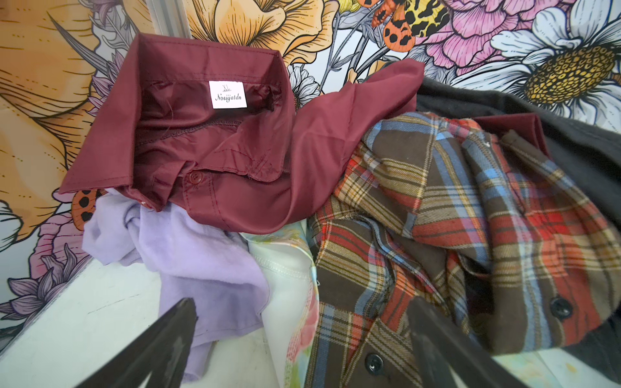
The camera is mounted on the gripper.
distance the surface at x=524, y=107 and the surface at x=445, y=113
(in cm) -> It's about 6.5 cm.
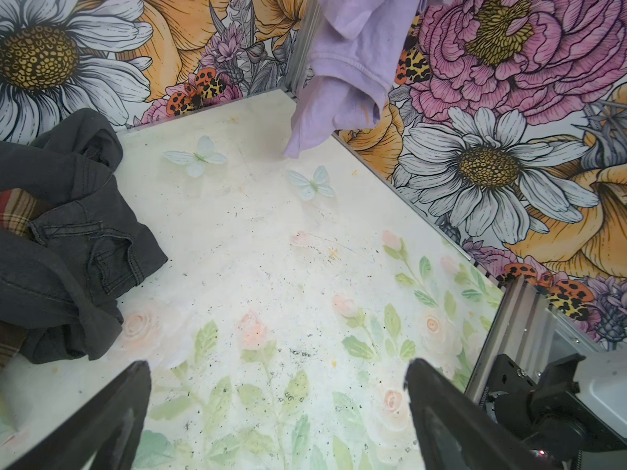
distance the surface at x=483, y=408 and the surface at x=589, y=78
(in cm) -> It's about 49.4 cm.
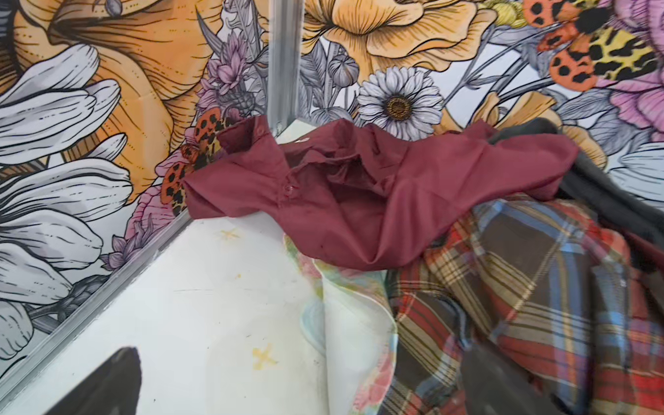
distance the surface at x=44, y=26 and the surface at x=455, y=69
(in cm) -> It's about 44.3 cm.
